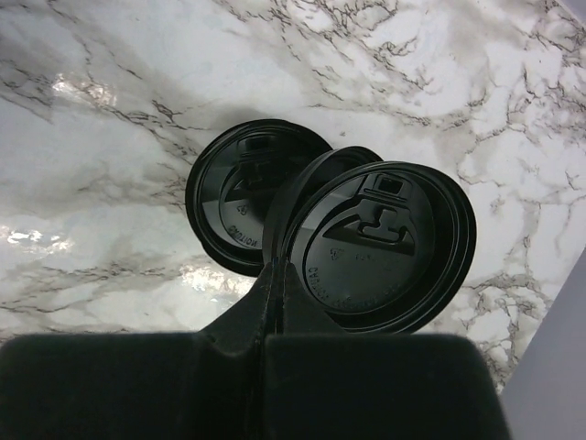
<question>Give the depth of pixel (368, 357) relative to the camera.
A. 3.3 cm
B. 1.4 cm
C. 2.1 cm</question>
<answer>A.</answer>
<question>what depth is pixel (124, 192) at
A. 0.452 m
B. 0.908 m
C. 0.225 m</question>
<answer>C.</answer>
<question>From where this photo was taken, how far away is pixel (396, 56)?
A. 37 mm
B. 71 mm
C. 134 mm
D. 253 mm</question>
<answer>D.</answer>
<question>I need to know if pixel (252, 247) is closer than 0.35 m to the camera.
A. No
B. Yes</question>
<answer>B.</answer>
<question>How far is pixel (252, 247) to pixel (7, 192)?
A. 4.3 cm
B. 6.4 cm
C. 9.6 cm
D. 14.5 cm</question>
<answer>D.</answer>
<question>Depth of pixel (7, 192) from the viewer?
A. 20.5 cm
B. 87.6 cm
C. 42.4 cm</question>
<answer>A.</answer>
